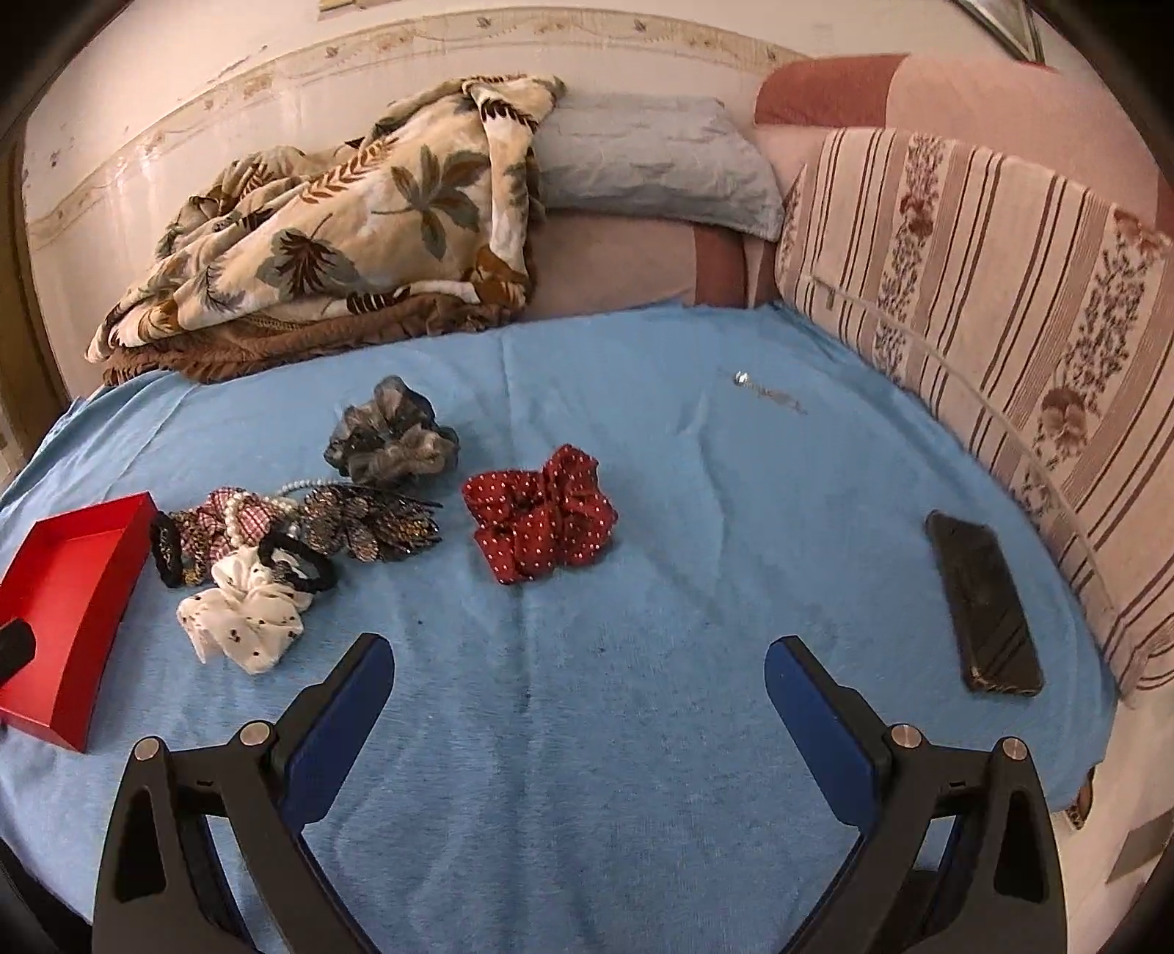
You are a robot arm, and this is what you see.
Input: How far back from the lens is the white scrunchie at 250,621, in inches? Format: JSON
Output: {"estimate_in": 7.6}
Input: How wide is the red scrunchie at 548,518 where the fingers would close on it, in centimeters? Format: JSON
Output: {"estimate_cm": 8.0}
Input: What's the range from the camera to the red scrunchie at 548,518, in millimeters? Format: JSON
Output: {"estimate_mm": 253}
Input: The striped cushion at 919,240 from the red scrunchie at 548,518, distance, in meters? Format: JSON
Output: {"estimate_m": 0.496}
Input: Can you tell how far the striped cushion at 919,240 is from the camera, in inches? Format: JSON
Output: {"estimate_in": 12.7}
